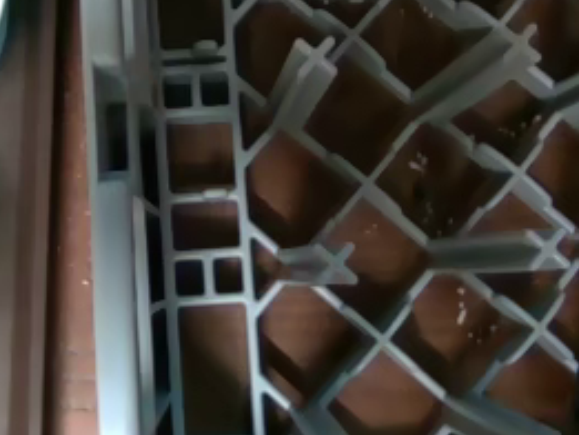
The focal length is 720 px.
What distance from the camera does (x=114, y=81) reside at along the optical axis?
0.572 feet

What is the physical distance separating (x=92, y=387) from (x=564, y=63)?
214mm

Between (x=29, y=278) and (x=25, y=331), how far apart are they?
1.9cm

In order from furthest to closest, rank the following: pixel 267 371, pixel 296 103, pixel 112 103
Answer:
pixel 267 371, pixel 296 103, pixel 112 103

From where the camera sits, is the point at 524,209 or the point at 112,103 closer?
the point at 112,103

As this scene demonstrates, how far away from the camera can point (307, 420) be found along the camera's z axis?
0.235m

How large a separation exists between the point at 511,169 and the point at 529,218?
0.020 m

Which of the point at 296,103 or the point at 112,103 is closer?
the point at 112,103

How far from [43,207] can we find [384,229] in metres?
0.126

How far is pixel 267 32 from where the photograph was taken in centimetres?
26.9

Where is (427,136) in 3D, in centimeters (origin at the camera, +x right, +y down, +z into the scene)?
(5.1, -3.1, 27.9)

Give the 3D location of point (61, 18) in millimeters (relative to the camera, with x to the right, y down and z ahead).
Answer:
(-88, -77, 266)

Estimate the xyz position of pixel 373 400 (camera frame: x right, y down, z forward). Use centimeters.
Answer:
(2.9, 6.5, 27.1)

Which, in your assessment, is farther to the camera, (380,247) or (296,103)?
(380,247)

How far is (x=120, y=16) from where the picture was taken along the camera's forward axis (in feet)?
0.567

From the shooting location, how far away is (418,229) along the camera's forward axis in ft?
0.870

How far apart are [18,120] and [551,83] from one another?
0.196m

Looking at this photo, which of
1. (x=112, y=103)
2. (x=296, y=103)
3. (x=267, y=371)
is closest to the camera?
(x=112, y=103)

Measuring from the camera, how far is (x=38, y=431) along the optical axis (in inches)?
9.90

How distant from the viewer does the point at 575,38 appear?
0.943 feet

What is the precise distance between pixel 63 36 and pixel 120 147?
0.365ft

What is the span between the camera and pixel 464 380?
10.73 inches

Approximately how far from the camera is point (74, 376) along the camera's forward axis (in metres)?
0.256
